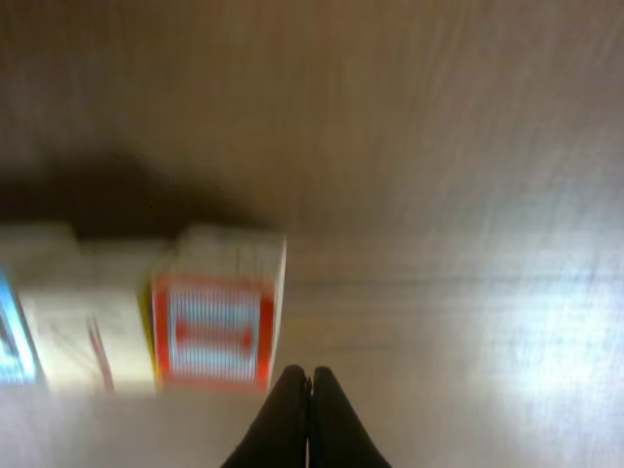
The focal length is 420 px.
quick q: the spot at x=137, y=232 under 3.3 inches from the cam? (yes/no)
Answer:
no
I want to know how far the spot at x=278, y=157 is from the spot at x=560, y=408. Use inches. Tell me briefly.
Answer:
The distance from the spot at x=278, y=157 to the spot at x=560, y=408 is 5.3 inches.
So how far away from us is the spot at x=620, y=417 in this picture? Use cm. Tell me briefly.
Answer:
Measured from the camera, the spot at x=620, y=417 is 15.3 centimeters away.
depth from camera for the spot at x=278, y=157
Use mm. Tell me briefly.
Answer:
The z-distance from the camera to the spot at x=278, y=157 is 121 millimeters.
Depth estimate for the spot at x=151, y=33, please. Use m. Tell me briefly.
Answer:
Looking through the camera, the spot at x=151, y=33 is about 0.110 meters away.
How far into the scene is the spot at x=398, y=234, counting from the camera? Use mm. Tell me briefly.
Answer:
From the lens, the spot at x=398, y=234 is about 129 millimeters away.
